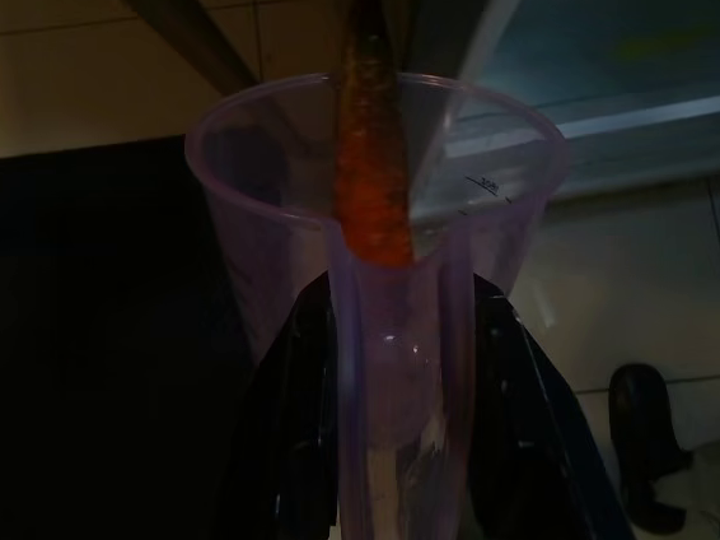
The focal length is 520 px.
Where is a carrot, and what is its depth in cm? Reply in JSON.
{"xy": [370, 181], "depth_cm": 11.7}
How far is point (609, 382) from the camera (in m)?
0.605
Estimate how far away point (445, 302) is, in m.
0.087
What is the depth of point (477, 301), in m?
0.087
